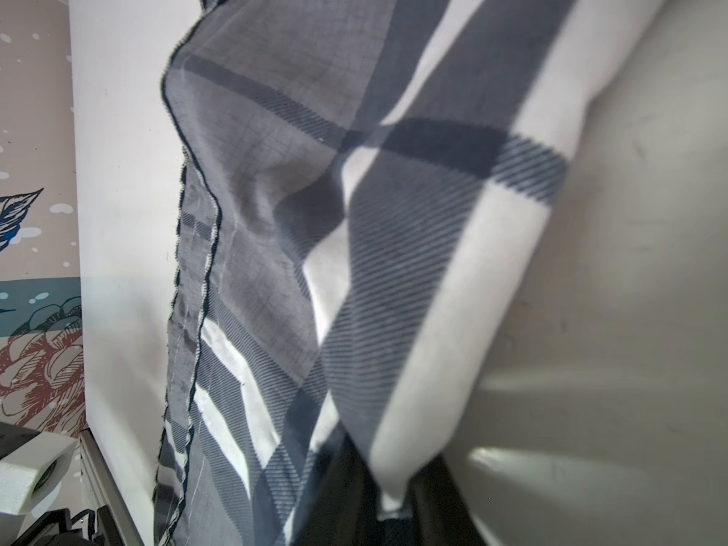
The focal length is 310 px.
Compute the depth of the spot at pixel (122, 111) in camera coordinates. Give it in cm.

About 28.2 cm.

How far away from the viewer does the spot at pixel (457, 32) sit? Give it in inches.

About 2.5 in from the camera.

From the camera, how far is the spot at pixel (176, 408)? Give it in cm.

Roughly 22.3 cm from the viewpoint.

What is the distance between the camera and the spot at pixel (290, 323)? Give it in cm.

Somewhere near 11.7 cm.

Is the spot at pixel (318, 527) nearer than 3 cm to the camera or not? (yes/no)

No.

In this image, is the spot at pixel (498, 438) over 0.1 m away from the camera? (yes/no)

No.

